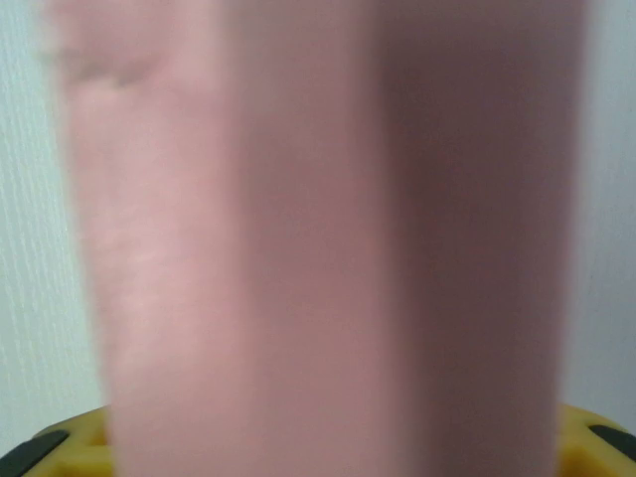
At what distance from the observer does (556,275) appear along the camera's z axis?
0.13 m

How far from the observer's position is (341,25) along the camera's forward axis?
11.5 centimetres

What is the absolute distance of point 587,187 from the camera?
0.412 ft

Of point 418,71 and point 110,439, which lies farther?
point 418,71

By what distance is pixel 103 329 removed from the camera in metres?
0.13

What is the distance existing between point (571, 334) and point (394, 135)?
3.74 inches

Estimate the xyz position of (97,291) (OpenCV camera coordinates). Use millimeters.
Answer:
(-75, 18, 131)

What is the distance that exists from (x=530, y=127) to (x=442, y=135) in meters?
0.03

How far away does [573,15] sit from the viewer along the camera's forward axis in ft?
0.38

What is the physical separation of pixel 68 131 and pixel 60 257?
4.2 cm

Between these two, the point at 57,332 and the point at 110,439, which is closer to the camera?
the point at 110,439

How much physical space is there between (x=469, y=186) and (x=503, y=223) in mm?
17

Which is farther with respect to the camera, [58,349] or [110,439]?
[58,349]

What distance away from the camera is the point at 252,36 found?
11.6 cm

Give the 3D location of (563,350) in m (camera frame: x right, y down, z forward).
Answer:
(0.088, 0.040, 0.138)

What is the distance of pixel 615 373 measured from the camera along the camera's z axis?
5.51 inches

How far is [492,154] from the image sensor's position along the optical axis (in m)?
0.12
